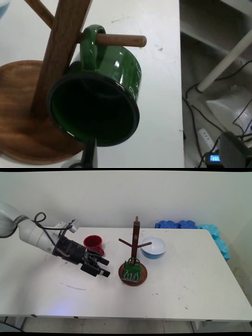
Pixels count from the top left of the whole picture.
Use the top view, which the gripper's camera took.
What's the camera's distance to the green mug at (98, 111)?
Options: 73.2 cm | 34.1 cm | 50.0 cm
34.1 cm
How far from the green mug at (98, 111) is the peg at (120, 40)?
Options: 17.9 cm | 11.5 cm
11.5 cm
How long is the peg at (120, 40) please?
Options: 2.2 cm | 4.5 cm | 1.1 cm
4.5 cm
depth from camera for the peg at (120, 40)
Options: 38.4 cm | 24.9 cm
24.9 cm
